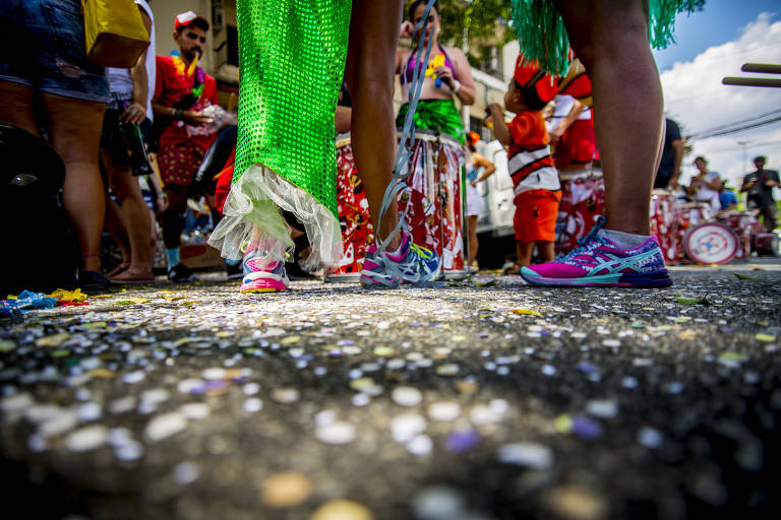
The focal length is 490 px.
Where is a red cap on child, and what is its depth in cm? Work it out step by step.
Position in the image: (535, 79)
Edges: (516, 62), (554, 96)
Apparent span = sqrt((554 - 516)**2 + (96 - 62)**2) = 51 px
Physical span ~ 18.1 cm
Depth = focal length * physical span / apparent span = 490 * 18.1 / 51 = 173.9 cm
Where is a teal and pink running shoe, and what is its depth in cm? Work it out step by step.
Position in the image: (602, 265)
Edges: (521, 269), (663, 261)
Apparent span = sqrt((663 - 521)**2 + (269 - 261)**2) = 142 px
Physical span ~ 28.8 cm
Depth = focal length * physical span / apparent span = 490 * 28.8 / 142 = 99.4 cm
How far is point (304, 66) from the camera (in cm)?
97.1
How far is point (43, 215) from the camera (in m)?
1.090
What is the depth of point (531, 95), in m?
1.750
